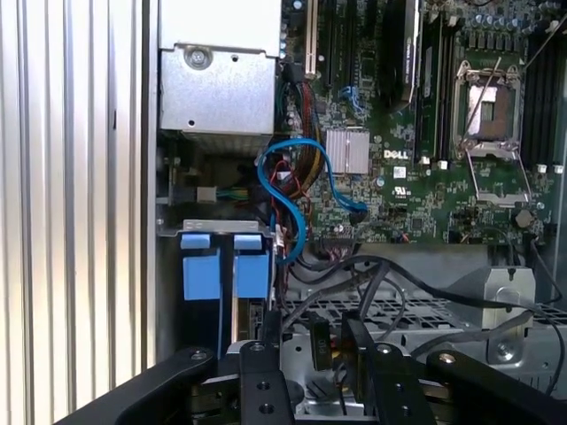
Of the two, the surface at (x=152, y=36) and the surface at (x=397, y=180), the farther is the surface at (x=397, y=180).
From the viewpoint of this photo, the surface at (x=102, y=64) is 34cm away.
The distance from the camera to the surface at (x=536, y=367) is 31cm.
